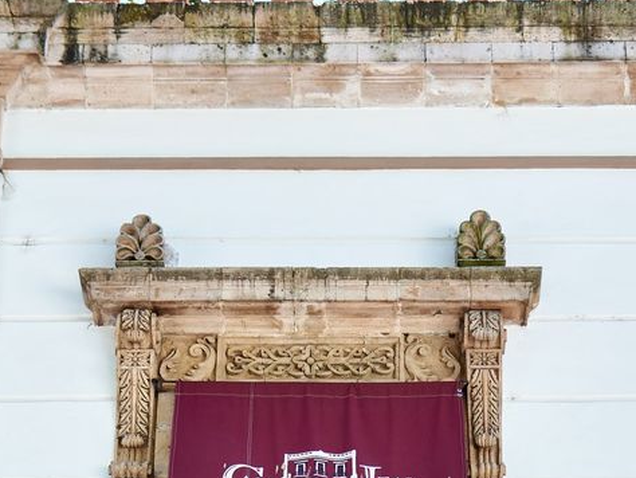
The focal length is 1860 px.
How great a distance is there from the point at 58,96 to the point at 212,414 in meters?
2.47

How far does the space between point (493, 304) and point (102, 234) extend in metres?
2.47

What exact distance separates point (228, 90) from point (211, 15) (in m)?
0.49

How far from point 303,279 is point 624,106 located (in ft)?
8.12

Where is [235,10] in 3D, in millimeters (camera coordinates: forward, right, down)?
(11838, -523, -1450)

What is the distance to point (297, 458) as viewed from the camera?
10613mm

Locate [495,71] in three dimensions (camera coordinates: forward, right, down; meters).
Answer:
(11.85, 1.13, -1.06)

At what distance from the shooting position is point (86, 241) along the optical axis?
1151 cm

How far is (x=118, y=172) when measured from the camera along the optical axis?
38.5ft

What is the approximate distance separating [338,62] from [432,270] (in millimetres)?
1641

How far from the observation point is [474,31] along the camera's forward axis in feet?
38.7

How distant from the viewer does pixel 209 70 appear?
1185 centimetres

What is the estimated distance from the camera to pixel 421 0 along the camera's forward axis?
12.0 metres

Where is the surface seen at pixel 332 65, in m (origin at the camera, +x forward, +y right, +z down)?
(11.82, 0.09, -1.10)

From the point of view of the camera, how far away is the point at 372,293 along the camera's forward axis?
10.9 m

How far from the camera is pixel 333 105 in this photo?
1188cm

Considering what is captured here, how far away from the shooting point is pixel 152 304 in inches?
432

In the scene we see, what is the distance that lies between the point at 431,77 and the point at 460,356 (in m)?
1.95
